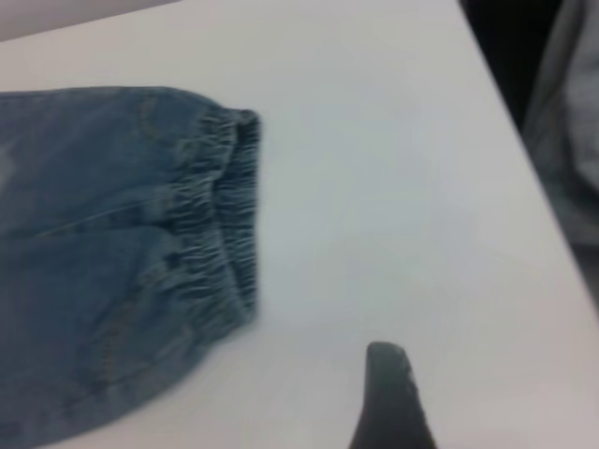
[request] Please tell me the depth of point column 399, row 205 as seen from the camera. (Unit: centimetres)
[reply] 47.6cm
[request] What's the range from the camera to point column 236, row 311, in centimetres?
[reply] 43.6cm
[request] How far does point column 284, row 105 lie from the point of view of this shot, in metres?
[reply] 0.559m
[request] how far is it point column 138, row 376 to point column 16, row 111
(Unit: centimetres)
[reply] 34.8cm
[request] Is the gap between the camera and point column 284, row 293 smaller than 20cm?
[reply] Nope
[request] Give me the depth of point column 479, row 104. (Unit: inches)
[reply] 20.3in
